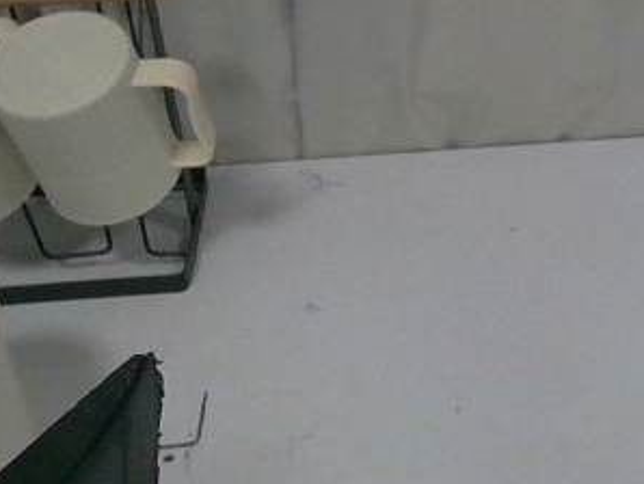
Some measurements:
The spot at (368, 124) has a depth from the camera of 638 millimetres.
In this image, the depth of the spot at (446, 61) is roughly 598 millimetres.
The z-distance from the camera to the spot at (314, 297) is 529 millimetres.
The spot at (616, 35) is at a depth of 584 millimetres.
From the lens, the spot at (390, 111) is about 630 millimetres away.
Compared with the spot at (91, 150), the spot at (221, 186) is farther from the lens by 188 millimetres.
